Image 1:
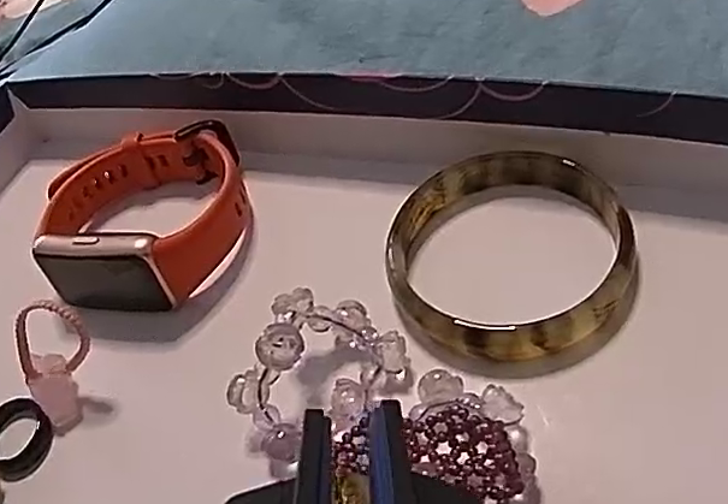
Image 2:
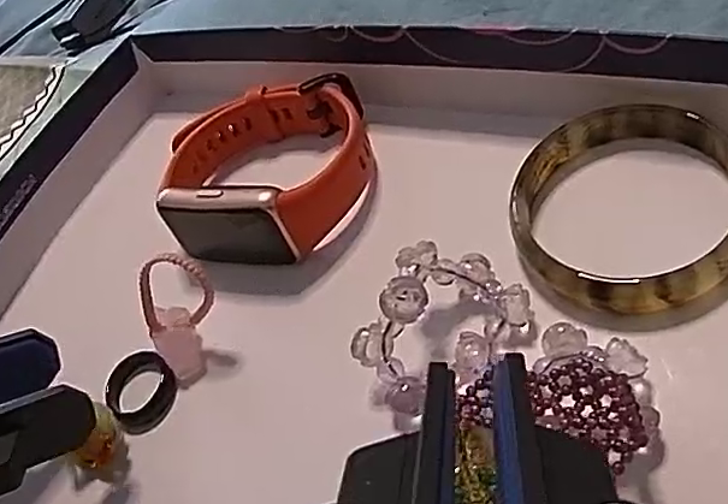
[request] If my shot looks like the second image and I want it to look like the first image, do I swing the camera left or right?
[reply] right
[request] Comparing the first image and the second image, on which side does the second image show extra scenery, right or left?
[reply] left
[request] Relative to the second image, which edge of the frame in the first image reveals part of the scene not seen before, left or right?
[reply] right
